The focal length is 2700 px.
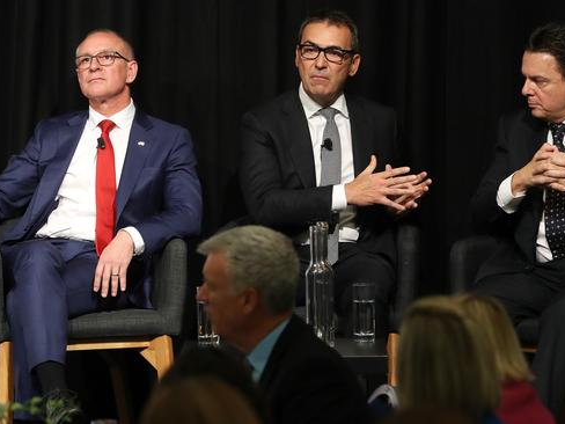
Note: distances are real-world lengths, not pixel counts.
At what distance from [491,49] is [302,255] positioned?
60.6 inches

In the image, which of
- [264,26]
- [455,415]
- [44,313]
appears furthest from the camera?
[264,26]

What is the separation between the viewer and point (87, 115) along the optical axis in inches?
417

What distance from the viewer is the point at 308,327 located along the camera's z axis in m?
6.35

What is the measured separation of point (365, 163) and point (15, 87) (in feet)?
5.14

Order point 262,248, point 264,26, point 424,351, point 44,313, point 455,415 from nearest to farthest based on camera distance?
point 455,415 < point 424,351 < point 262,248 < point 44,313 < point 264,26

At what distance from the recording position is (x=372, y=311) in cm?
926

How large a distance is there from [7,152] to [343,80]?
158 cm

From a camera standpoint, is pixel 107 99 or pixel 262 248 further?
pixel 107 99

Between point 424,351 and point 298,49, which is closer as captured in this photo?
point 424,351

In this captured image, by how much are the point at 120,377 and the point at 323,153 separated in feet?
3.85

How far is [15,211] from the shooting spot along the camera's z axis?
34.4 ft

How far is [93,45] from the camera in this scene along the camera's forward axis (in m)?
10.4

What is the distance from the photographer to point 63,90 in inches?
442

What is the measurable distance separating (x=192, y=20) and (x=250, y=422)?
7.52m

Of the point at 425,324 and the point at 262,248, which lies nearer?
the point at 425,324

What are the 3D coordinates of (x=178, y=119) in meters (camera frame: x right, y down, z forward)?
(-0.44, -0.39, 11.45)

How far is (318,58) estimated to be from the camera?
1033 centimetres

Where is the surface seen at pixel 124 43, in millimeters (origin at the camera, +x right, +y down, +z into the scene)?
(-617, -658, 10563)

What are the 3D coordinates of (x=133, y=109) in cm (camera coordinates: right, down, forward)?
(-58, -40, 1058)

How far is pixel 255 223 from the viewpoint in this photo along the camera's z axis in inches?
404

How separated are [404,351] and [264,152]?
5359 millimetres

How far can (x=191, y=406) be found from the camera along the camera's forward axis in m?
3.75
